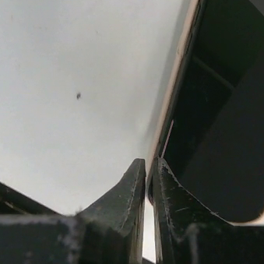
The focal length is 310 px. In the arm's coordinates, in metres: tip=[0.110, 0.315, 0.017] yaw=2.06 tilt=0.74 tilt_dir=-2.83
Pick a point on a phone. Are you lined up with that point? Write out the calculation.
Phone: at (251, 75)
Spot straight below the gripper: (138, 148)
Offset right in the image ≈ 0.063 m
Offset up in the image ≈ 0.039 m
Image right, in the arm's axes = (cos(yaw), sin(yaw)) = (cos(2.06), sin(2.06)) = (-0.470, 0.883)
Image up, in the arm's axes = (-sin(yaw), cos(yaw)) = (-0.883, -0.470)
Move = offset right × image right + offset up × image up = 0.063 × (-0.470, 0.883) + 0.039 × (-0.883, -0.470) = (-0.064, 0.037) m
New position = tip + move = (0.110, 0.315) + (-0.064, 0.037) = (0.046, 0.352) m
Distance to move = √((-0.064)² + 0.037²) = 0.074 m
Lined up (within 0.02 m)? 0.074 ≥ 0.02, so no
